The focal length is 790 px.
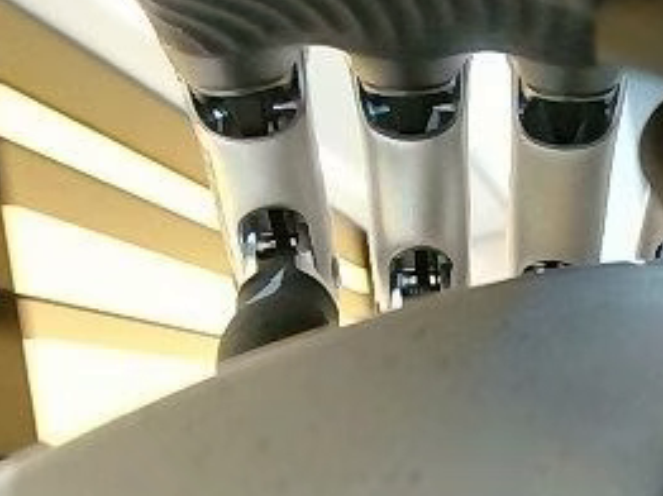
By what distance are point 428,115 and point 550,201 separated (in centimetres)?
2.7

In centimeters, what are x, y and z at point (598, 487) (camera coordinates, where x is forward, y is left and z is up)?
(9.8, -3.5, -3.1)

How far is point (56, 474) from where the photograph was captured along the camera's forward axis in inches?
3.10

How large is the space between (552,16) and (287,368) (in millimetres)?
50

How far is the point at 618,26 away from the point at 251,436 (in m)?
0.052

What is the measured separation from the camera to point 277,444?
8.4 centimetres

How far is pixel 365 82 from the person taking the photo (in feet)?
0.465

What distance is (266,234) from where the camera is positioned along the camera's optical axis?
0.474 ft

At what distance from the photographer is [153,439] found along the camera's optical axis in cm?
8.1

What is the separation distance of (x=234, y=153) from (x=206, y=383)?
6.2cm

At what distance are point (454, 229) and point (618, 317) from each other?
66 millimetres

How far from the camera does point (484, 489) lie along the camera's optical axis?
0.092 metres

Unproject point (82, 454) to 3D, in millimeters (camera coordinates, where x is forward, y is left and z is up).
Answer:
(79, 24, -20)

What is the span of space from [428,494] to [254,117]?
0.067m

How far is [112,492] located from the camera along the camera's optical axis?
8.0cm

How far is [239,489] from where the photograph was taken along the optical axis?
83 mm

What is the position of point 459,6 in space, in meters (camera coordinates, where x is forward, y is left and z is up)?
(0.096, -0.015, 0.026)

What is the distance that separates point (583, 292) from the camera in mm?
95
